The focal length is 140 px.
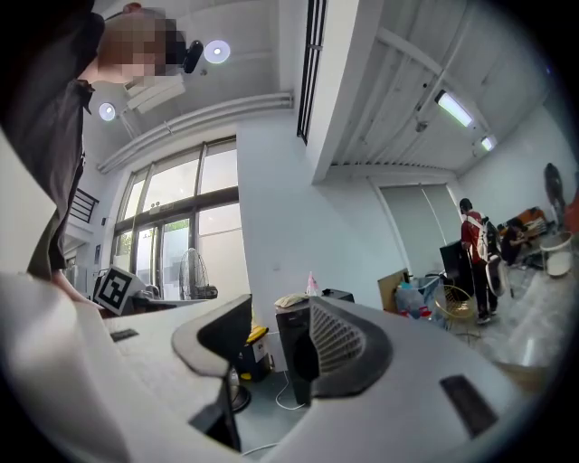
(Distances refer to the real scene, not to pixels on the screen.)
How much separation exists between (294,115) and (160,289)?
4.755 m

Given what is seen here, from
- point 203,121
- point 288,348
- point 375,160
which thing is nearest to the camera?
point 288,348

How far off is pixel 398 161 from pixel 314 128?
211.1cm

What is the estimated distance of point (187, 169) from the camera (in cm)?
265.7

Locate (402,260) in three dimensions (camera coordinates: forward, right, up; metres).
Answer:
(1.746, 1.901, -0.465)

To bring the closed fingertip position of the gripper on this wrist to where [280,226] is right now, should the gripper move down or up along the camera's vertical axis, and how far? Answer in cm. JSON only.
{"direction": "up", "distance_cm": 12.6}

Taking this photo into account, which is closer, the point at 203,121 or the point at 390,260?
the point at 390,260

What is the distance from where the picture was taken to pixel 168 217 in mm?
2232

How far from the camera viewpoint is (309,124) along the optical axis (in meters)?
1.935

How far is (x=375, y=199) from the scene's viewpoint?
207.5cm

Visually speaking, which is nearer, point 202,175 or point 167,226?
point 167,226

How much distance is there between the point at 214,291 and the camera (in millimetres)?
1040

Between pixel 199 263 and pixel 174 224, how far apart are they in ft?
3.334

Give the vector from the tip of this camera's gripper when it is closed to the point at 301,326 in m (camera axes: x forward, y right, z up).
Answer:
(0.734, 0.140, -0.615)

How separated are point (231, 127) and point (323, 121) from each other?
2584 mm

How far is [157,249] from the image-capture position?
2.077m

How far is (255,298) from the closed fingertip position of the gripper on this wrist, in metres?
1.719

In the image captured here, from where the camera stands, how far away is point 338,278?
1677 millimetres

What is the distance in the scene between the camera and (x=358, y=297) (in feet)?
5.231

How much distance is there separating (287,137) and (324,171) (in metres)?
1.307

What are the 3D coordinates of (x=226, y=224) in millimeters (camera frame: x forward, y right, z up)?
(2256, -965, 122)

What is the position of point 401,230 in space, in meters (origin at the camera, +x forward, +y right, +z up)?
(2.039, 2.163, 0.030)

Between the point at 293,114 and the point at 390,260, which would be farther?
the point at 293,114

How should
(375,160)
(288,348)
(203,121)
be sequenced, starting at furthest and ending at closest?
(203,121)
(375,160)
(288,348)

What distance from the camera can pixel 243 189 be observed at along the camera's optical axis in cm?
208.2

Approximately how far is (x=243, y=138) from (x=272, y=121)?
0.885 meters

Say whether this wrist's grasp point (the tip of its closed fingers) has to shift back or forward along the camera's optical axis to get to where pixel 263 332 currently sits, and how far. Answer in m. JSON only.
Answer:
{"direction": "forward", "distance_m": 1.247}
